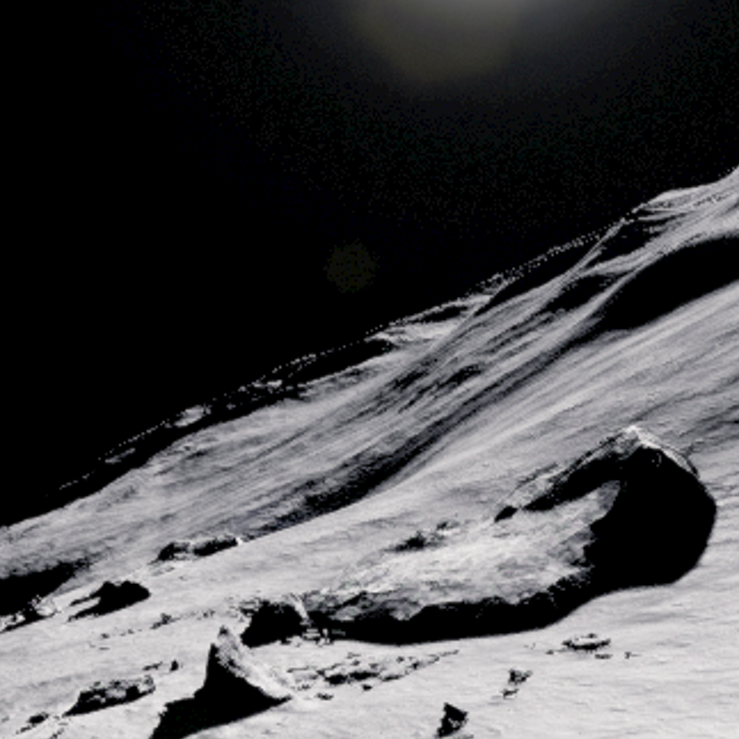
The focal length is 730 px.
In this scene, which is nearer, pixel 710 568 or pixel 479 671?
pixel 479 671

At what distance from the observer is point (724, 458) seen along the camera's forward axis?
53.1 m

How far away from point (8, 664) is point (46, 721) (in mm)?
26136

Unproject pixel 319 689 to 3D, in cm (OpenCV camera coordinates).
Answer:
(-213, 1278, 2863)

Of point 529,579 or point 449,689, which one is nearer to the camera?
point 449,689

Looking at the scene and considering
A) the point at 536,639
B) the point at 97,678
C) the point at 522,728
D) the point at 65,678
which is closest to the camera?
the point at 522,728

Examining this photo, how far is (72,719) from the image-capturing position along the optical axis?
26988mm

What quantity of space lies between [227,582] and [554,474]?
31.1m

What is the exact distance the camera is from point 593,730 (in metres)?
20.3

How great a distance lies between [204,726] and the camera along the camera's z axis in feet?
83.7

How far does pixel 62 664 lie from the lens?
153 feet

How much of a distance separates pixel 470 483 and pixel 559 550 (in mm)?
37461

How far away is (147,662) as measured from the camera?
4036 cm

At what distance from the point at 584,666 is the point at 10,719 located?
28589 mm

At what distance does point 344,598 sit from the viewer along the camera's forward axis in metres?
43.5

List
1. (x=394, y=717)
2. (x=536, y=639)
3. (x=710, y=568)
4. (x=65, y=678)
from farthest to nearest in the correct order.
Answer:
(x=65, y=678)
(x=710, y=568)
(x=536, y=639)
(x=394, y=717)

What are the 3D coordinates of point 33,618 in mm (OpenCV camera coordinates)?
(-36286, 26986, 75186)

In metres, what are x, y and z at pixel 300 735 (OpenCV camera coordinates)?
(-2.35, 12.05, 23.58)

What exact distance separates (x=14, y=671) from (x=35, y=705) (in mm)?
14018

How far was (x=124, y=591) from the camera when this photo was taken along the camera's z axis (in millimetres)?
69430

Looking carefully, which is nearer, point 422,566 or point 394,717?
point 394,717

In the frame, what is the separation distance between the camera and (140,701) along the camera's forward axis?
30.0 meters

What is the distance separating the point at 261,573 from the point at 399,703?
42.6 metres
